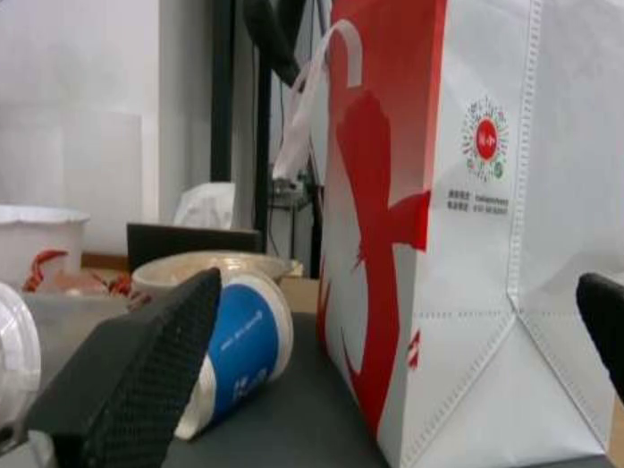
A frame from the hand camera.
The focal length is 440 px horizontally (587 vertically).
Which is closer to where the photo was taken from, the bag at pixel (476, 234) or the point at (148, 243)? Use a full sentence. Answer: Comparing the bag at pixel (476, 234) and the point at (148, 243), the smaller distance from the camera belongs to the bag at pixel (476, 234).
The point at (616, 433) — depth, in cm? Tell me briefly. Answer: The point at (616, 433) sits 33.0 cm from the camera.
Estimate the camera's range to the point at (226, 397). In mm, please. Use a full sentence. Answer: The estimated depth of the point at (226, 397) from the camera is 347 mm.
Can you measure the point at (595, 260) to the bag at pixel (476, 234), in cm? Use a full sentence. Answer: Measured in 3D, the distance from the point at (595, 260) to the bag at pixel (476, 234) is 10.6 cm.
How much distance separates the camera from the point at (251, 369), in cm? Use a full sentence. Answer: Looking through the camera, the point at (251, 369) is about 37.0 cm away.
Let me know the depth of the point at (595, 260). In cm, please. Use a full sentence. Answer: From the lens, the point at (595, 260) is about 30.3 cm away.
